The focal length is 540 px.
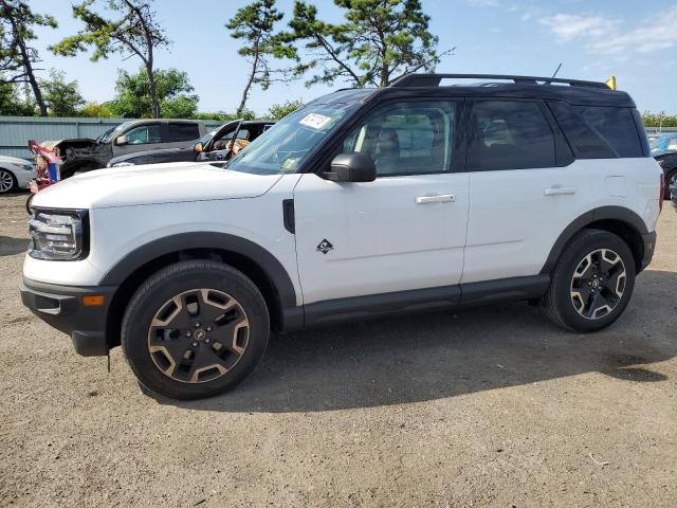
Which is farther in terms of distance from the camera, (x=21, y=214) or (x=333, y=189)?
(x=21, y=214)

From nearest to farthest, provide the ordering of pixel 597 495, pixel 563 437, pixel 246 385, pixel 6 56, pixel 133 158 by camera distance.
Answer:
pixel 597 495
pixel 563 437
pixel 246 385
pixel 133 158
pixel 6 56

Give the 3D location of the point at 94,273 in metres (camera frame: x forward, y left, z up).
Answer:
(2.91, 1.31, -0.10)

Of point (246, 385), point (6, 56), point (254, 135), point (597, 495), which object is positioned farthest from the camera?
point (6, 56)

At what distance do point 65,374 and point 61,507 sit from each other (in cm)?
144

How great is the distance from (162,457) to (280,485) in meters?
0.64

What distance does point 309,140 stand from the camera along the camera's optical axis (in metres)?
3.55

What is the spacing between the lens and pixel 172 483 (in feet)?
8.16

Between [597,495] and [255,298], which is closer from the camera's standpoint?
[597,495]

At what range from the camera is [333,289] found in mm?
3404

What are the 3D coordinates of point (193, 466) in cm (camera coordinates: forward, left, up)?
(261, 70, -102)

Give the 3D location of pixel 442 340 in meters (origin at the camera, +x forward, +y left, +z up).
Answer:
(4.20, -0.81, -0.67)

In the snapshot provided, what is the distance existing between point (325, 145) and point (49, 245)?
1691 millimetres

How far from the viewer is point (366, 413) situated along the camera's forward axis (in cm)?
309

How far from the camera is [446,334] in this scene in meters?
4.31

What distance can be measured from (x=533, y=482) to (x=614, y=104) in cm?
315

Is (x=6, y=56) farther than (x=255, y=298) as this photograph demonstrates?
Yes

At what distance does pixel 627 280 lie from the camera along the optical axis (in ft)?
14.1

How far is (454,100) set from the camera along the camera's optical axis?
3766 mm

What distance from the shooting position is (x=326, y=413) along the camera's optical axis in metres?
3.10

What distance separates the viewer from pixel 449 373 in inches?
143

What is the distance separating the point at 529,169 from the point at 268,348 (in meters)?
2.30

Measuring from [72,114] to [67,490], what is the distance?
35.8 metres
